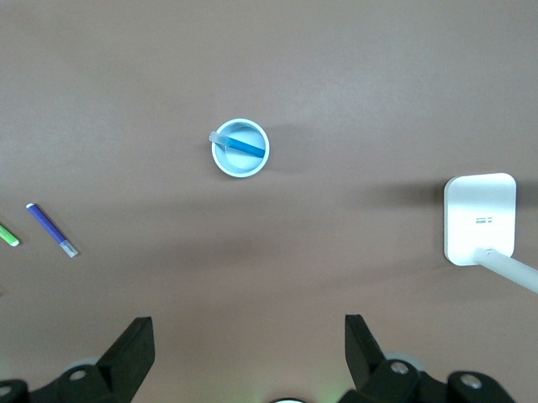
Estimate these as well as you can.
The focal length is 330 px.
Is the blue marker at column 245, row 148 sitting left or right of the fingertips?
left
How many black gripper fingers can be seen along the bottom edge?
Two
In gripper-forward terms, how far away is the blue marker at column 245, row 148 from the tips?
400 mm
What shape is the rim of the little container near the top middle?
Round
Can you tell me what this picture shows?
A robot gripper's view of a plain grey-brown surface with a few markers, a small round white container with a blue marker in it, and a white device with rounded corners.
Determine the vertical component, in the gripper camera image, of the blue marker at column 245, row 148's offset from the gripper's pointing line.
up by 106 mm
